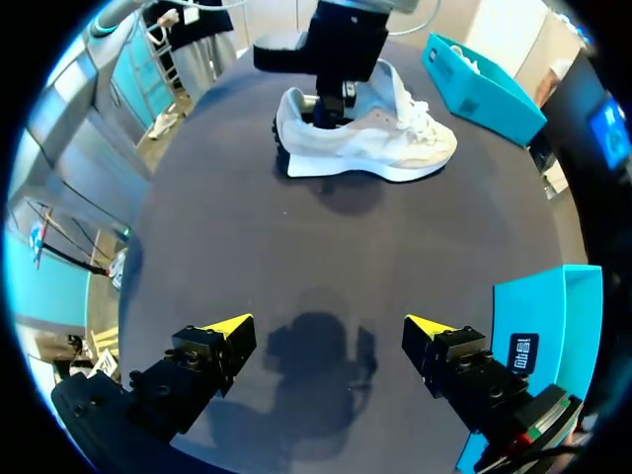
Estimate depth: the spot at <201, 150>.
Depth: 12.3 inches.
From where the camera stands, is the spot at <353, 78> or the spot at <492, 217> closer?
The spot at <353, 78> is nearer.
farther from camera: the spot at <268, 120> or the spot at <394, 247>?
The spot at <268, 120> sits farther back.
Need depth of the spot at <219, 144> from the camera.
12.5 inches, roughly.
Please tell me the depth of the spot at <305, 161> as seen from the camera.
Roughly 10.8 inches from the viewpoint.
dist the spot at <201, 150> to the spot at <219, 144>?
Around 1.5 inches.
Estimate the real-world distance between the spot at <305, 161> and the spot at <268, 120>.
Just about 6.2 inches.
